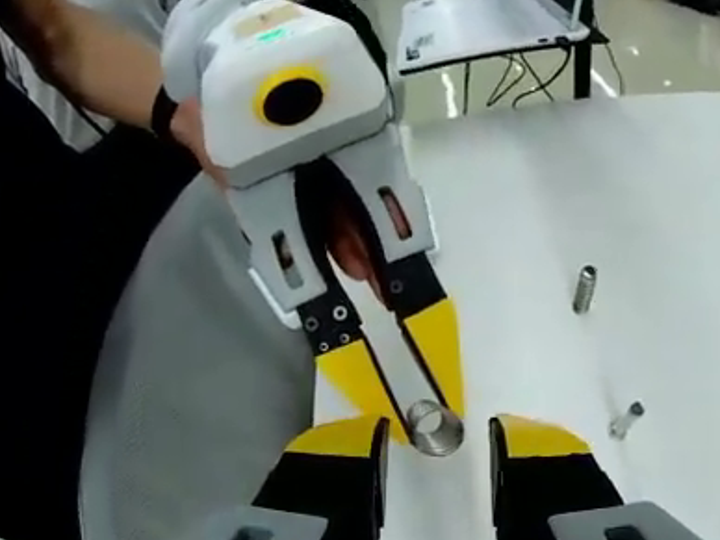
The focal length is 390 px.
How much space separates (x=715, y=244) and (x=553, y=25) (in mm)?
356

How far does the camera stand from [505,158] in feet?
1.60

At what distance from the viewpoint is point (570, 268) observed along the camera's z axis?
353 mm

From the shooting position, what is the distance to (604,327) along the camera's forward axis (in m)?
0.30

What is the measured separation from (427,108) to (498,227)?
177.9 cm

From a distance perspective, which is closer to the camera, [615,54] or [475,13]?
[475,13]

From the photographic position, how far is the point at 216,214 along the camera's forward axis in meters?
0.39

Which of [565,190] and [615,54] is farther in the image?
[615,54]

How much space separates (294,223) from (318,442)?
0.09 meters

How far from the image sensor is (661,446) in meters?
0.22

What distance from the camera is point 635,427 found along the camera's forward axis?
0.24 metres

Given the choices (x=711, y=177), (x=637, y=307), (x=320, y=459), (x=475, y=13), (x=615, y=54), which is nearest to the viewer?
(x=320, y=459)

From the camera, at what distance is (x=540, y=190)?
0.43m

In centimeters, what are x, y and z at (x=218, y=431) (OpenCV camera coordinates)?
(-13.5, 14.7, 32.5)

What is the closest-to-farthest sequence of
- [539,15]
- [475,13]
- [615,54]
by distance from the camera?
[539,15] < [475,13] < [615,54]

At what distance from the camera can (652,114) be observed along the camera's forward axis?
0.46 meters

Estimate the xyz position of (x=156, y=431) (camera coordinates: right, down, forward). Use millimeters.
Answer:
(-173, 131, 274)

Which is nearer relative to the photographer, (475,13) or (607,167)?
(607,167)

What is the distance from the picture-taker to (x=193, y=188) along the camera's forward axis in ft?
1.21

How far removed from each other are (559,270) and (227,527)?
14.78 inches

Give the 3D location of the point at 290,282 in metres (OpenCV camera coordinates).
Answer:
(-0.029, 0.005, 0.161)

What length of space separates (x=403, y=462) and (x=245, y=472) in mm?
153

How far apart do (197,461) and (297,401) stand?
5.37 inches
